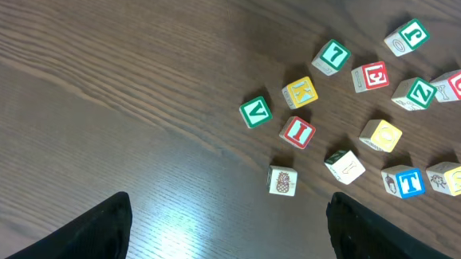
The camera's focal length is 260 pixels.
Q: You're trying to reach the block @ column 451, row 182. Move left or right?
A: right
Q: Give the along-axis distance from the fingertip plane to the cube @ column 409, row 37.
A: 256 mm
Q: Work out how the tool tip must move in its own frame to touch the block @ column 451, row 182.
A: right by 269 mm, down by 134 mm, forward by 171 mm
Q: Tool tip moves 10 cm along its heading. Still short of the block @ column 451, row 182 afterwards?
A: yes
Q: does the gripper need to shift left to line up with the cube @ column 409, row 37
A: no
